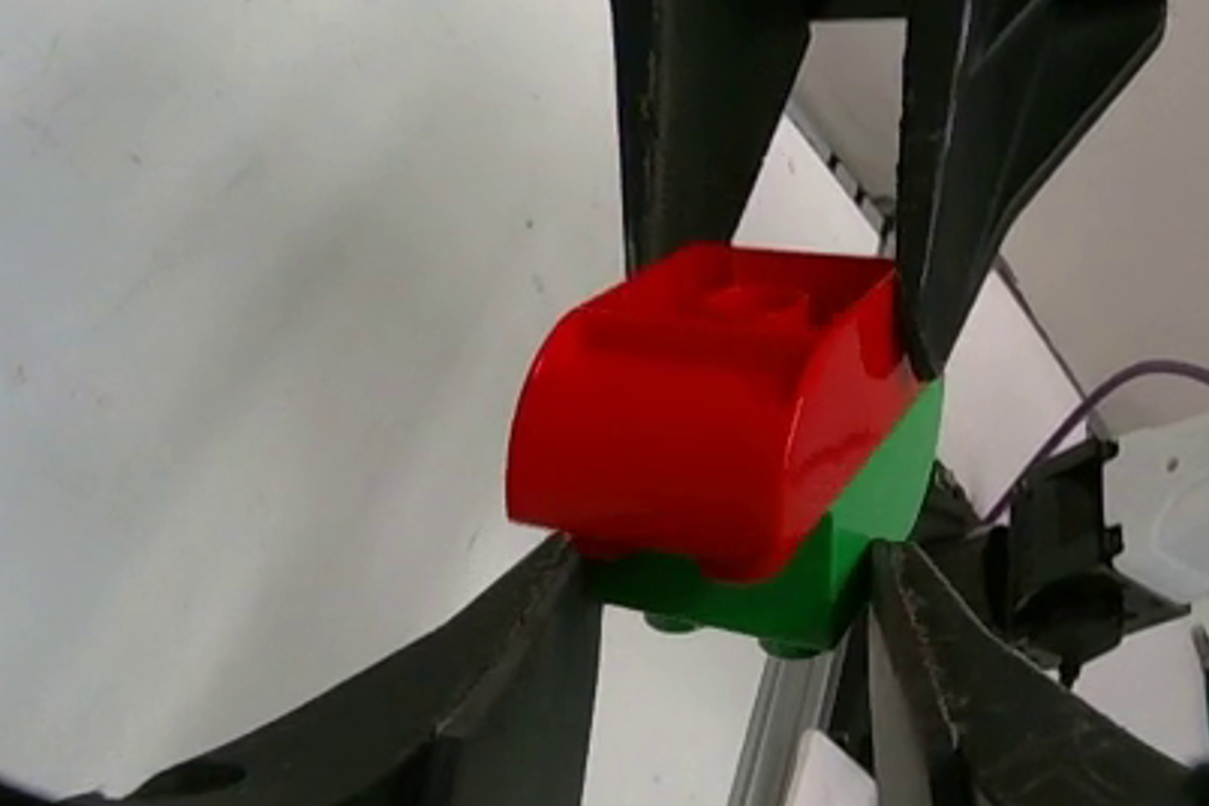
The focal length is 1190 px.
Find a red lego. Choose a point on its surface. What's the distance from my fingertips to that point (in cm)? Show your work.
Where the fingertips would meet: at (731, 565), depth ≈ 14.9 cm
Red lego: at (708, 404), depth ≈ 11.7 cm
Ahead = object depth − fingertip depth = 11.7 − 14.9 = -3.2 cm
Right of the fingertips ≈ -0.1 cm
Down from the fingertips ≈ -2.0 cm
Total distance = √(ahead² + right² + down²) = √((-3.2)² + (-0.1)² + (-2.0)²) = 3.8 cm
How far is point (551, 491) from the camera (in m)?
0.125
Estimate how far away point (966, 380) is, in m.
0.752
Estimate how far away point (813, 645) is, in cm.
13.2
